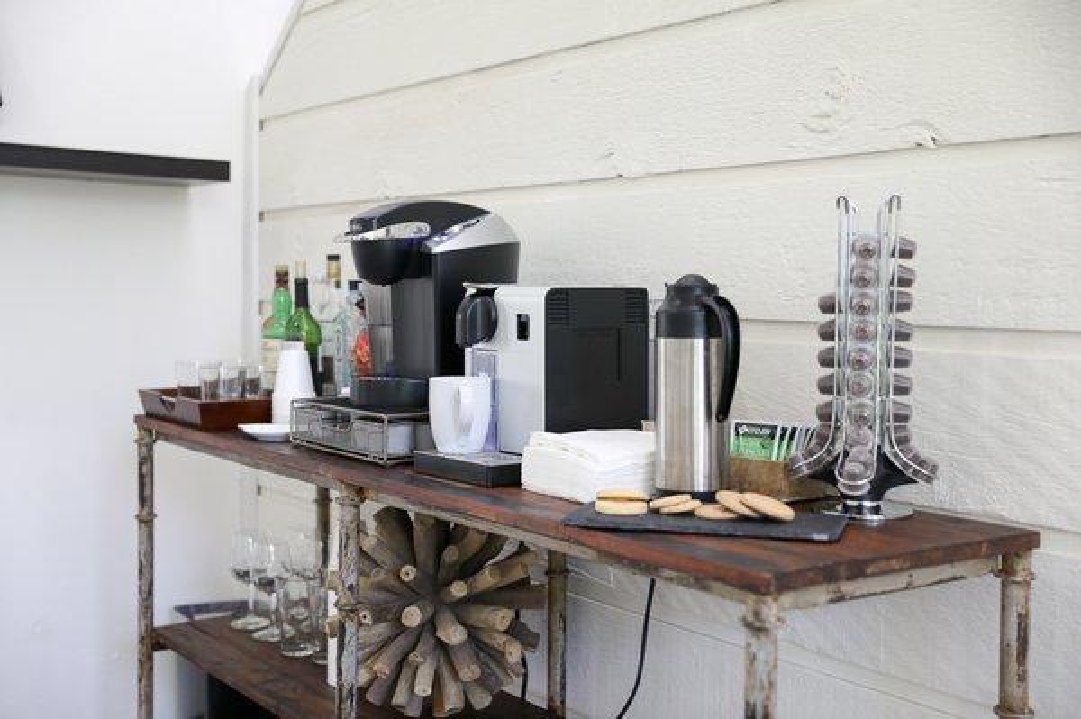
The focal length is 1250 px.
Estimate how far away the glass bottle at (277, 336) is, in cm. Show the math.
Endpoints: (288, 267), (261, 387)
Real size ≈ 25.2 cm
Size in pixels = √((288 - 261)² + (387 - 267)²) = 123 px
Depth = focal length × real size / size in pixels = 1250 × 25.2 / 123 = 256.1 cm
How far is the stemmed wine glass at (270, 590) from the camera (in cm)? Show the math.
Endpoints: (271, 540), (267, 642)
Real size ≈ 19.9 cm
Size in pixels = √((271 - 267)² + (642 - 540)²) = 102 px
Depth = focal length × real size / size in pixels = 1250 × 19.9 / 102 = 243.9 cm
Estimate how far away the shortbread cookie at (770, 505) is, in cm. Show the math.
Endpoints: (740, 496), (794, 517)
Real size ≈ 6.3 cm
Size in pixels = √((794 - 740)² + (517 - 496)²) = 58 px
Depth = focal length × real size / size in pixels = 1250 × 6.3 / 58 = 135.8 cm
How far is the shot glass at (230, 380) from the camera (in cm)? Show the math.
Endpoints: (230, 361), (230, 400)
Real size ≈ 7.5 cm
Size in pixels = 400 - 361 = 39 px
Depth = focal length × real size / size in pixels = 1250 × 7.5 / 39 = 240.4 cm
